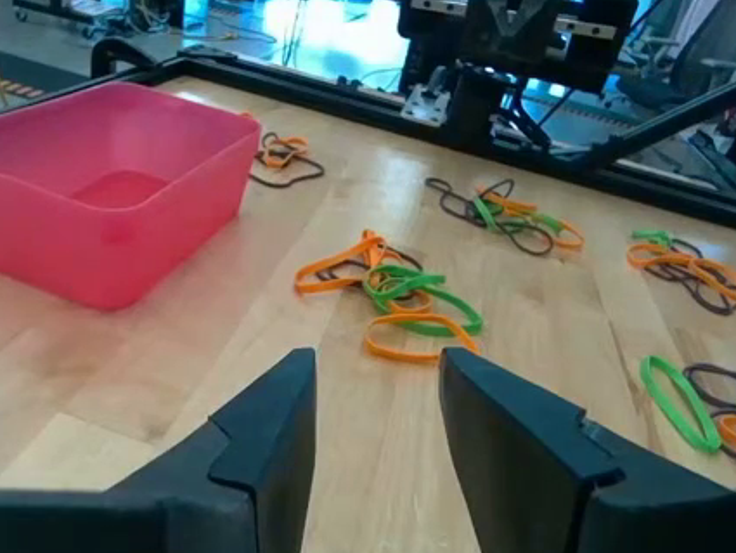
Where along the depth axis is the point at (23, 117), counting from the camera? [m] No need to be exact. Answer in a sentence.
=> The camera sees the point at (23, 117) at a depth of 0.33 metres.
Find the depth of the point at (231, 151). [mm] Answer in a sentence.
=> The distance between the lens and the point at (231, 151) is 356 millimetres.
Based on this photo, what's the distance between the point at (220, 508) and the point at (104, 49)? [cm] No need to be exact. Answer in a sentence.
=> The distance from the point at (220, 508) to the point at (104, 49) is 71 centimetres.
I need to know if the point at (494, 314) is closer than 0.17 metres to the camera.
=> no
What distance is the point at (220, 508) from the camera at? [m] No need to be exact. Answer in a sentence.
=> Measured from the camera, the point at (220, 508) is 0.05 metres away.
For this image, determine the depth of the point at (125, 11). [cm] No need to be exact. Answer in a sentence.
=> The point at (125, 11) has a depth from the camera of 411 centimetres.
